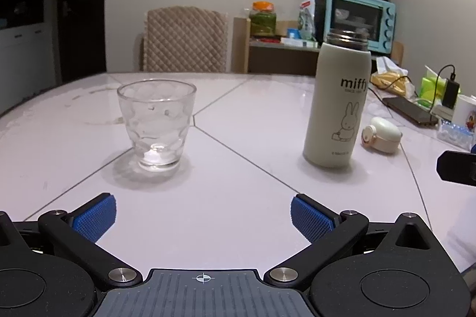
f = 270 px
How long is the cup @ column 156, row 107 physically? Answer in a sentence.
The longest side of the cup @ column 156, row 107 is approximately 11.2 cm.
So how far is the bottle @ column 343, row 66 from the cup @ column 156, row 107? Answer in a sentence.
The bottle @ column 343, row 66 and the cup @ column 156, row 107 sit about 20.5 cm from each other.
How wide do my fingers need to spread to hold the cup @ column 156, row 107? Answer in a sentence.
To grasp the cup @ column 156, row 107, the gripper must open about 6.8 cm.
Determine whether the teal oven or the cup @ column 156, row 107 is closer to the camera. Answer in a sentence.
Measured from the camera, the closer of the teal oven and the cup @ column 156, row 107 is the cup.
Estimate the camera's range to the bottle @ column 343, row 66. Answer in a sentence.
The bottle @ column 343, row 66 lies at roughly 26.7 cm from the camera.
